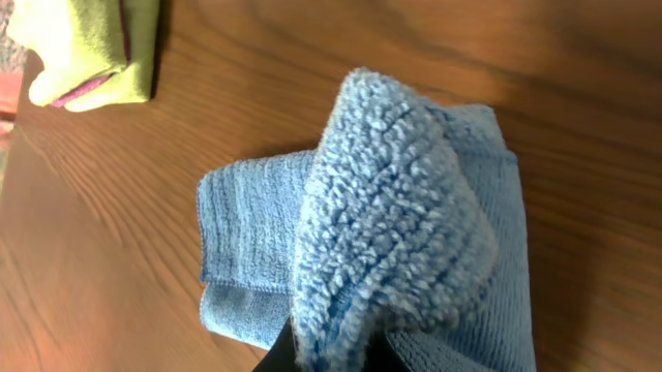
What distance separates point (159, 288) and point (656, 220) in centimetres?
31.8

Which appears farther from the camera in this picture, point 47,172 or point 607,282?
point 47,172

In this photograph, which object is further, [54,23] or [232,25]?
[54,23]

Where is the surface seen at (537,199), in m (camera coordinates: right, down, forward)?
(0.083, 0.006, 0.132)

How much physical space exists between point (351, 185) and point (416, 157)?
0.016 meters

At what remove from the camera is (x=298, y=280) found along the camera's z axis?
0.241ft

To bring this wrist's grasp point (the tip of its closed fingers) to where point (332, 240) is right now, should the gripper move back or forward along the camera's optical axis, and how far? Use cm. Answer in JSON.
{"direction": "back", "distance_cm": 2.1}

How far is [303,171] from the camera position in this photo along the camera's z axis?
0.165m

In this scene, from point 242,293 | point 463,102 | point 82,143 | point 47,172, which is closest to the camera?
point 463,102

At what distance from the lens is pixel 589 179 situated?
4.86 inches

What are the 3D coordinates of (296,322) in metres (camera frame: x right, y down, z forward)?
(-0.007, 0.029, 0.069)

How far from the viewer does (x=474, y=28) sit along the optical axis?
0.496 feet

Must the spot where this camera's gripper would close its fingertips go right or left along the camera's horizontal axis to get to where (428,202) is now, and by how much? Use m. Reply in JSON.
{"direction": "right", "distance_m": 0.022}

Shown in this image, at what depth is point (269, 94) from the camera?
0.741 ft

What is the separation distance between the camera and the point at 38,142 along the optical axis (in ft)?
1.720

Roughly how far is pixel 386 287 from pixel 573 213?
99mm

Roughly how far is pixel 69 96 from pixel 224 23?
0.658 ft

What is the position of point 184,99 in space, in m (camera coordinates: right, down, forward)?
(-0.122, -0.072, 0.286)

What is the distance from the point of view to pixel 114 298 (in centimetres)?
33.5

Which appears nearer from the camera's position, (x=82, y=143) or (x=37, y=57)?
(x=82, y=143)

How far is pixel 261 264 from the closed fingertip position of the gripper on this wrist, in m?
0.088

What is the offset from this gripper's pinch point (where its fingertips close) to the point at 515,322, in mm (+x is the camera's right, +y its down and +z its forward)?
(60, 9, 11)

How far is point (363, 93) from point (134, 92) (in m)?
0.299

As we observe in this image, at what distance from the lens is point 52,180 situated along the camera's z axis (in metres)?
0.471

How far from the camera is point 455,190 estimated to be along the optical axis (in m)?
0.075

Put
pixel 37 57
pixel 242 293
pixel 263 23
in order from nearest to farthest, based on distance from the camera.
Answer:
pixel 242 293, pixel 263 23, pixel 37 57
